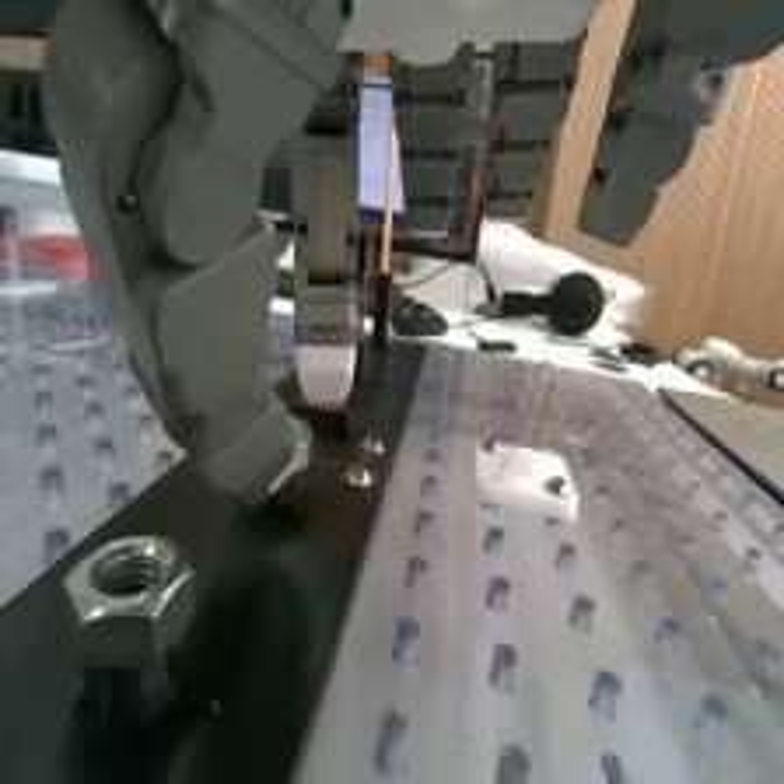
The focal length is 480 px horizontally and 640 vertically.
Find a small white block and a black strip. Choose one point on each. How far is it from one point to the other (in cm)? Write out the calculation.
Small white block: at (526, 481), depth ≈ 18.4 cm
Black strip: at (264, 684), depth ≈ 9.3 cm
Gap across the image ≈ 7.8 cm
Depth gap = 18.4 - 9.3 = 9.1 cm
Total distance = √(gap across the image² + depth gap²) = √(7.8² + 9.1²) = 12.0 cm
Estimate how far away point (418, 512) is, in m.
0.169
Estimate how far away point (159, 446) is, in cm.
18.5
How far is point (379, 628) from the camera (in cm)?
11.9
